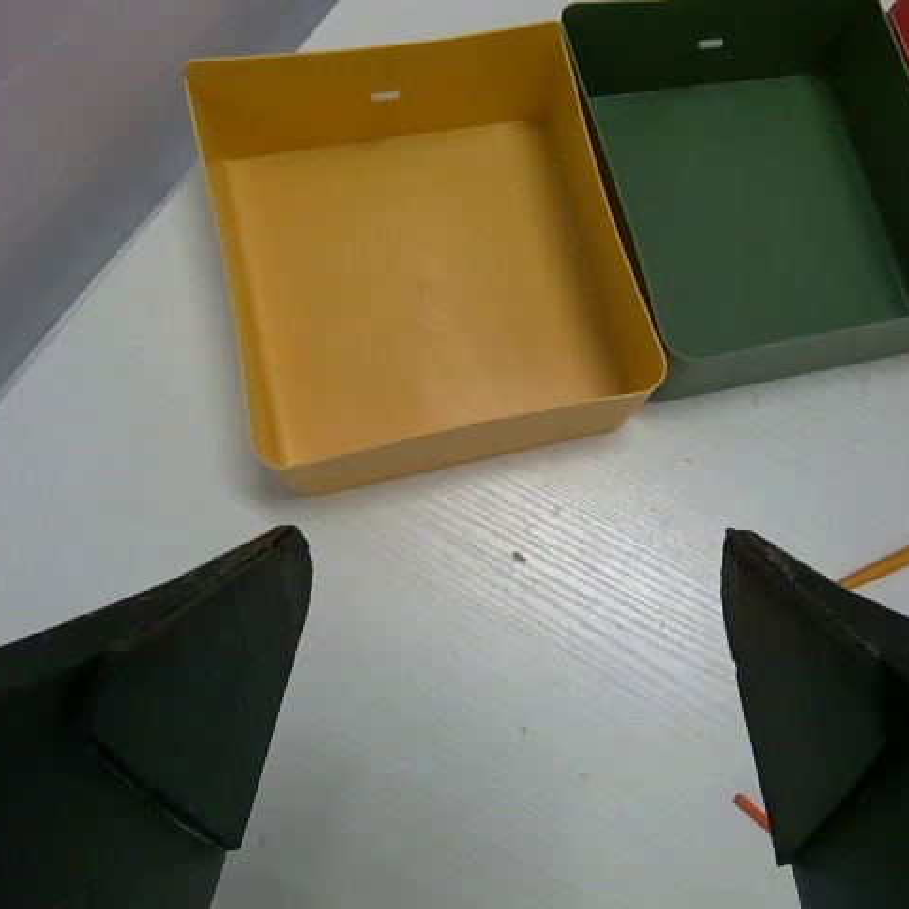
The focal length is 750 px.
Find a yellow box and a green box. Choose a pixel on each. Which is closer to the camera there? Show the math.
Yellow box: pixel (442, 311), depth ≈ 38.9 cm
Green box: pixel (790, 209), depth ≈ 43.5 cm
Comparison: 38.9 < 43.5
Answer: yellow box
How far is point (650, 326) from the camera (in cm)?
33.7
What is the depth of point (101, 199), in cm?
40.1
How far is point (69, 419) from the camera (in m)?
0.353
